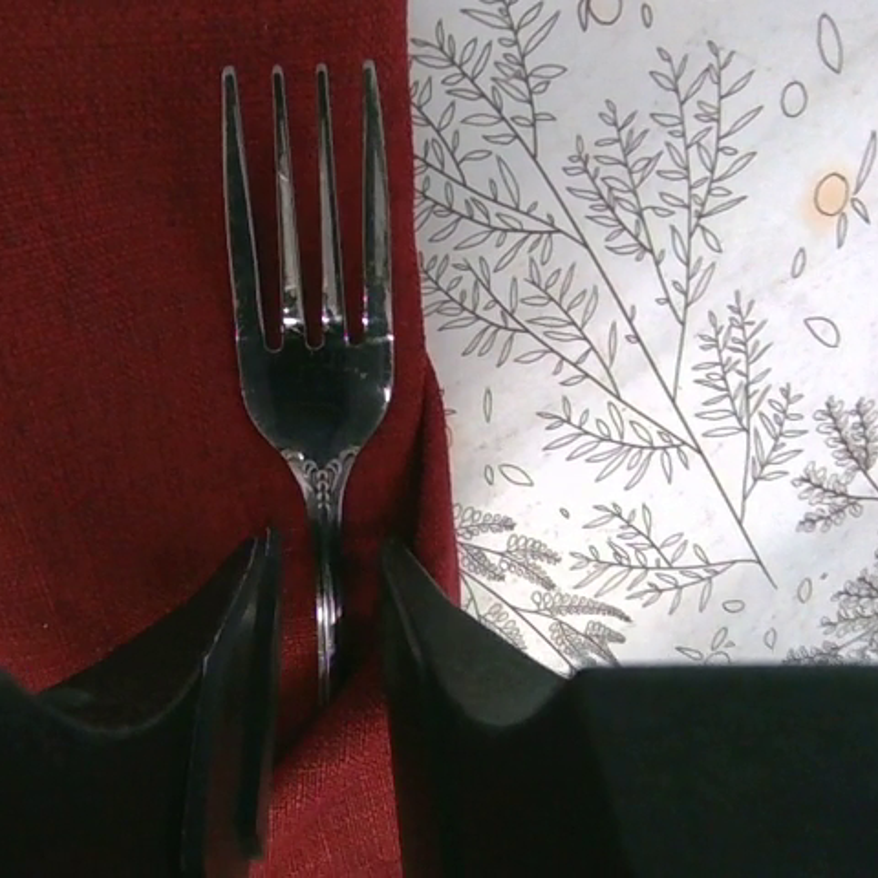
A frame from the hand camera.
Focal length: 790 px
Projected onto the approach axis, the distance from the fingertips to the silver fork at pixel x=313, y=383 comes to 1.2 centimetres.
